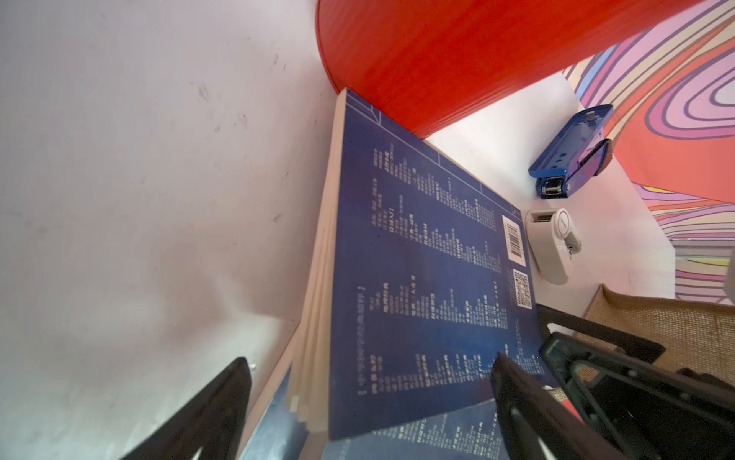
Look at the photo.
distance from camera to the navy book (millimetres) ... 125
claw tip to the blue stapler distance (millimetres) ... 278
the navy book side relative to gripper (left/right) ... right
